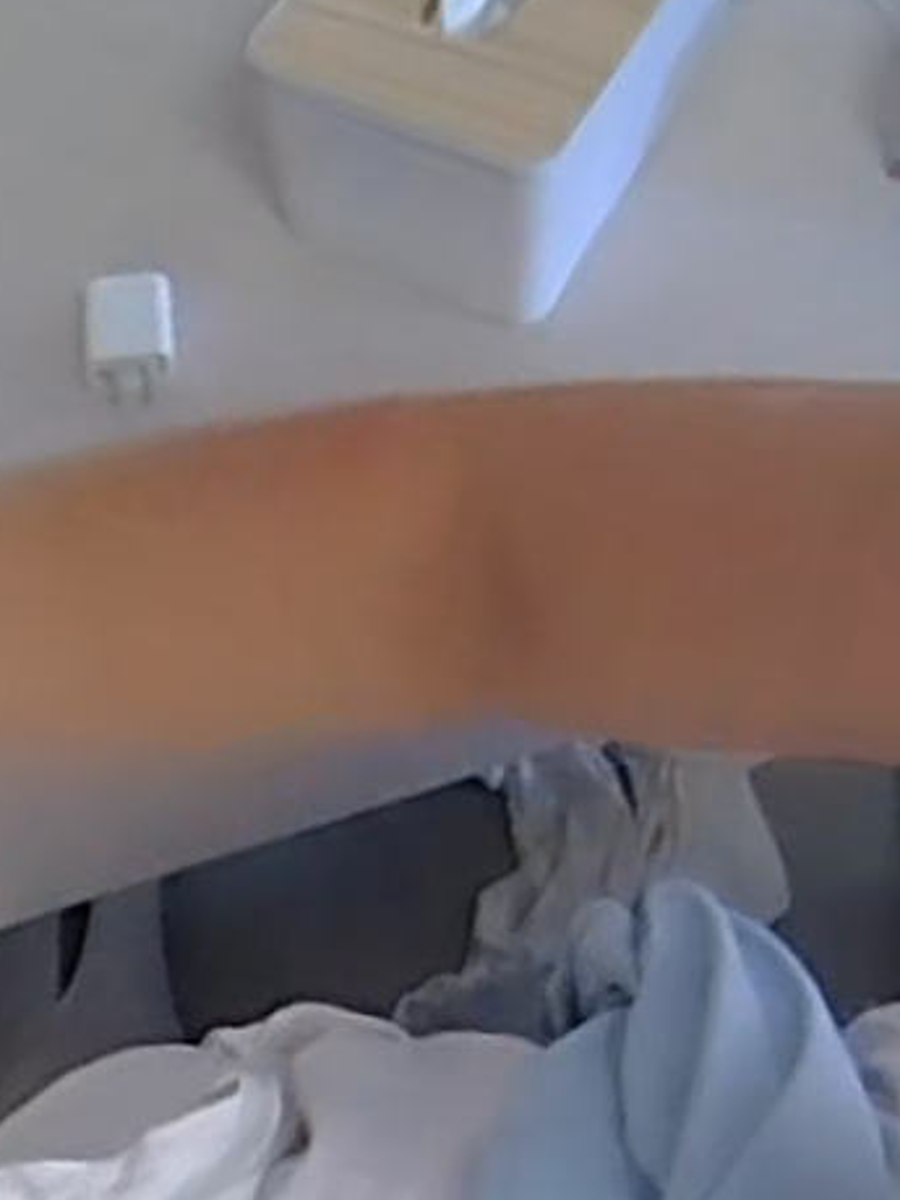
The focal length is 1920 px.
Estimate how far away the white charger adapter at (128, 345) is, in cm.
75.2
